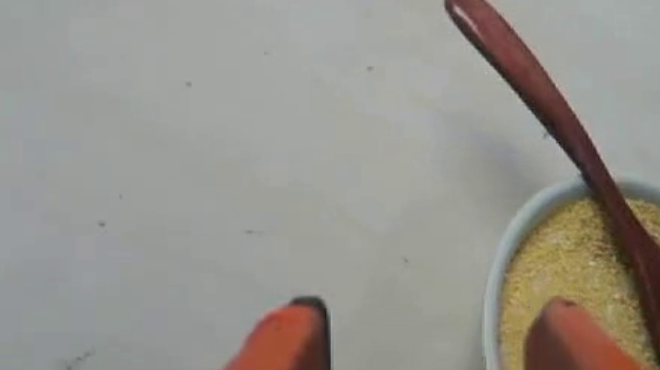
Operator: Could you work out how far sideways the hand has to go to line up with the bowl at [512, 296] in inches? Answer in a sentence.
Robot: My estimate is 0.9 inches right.
Operator: How far must the jaws travel forward to reach the level of the bowl at [512, 296] in inches? Tell me briefly.
Robot: Roughly 3.7 inches ahead of the tips.
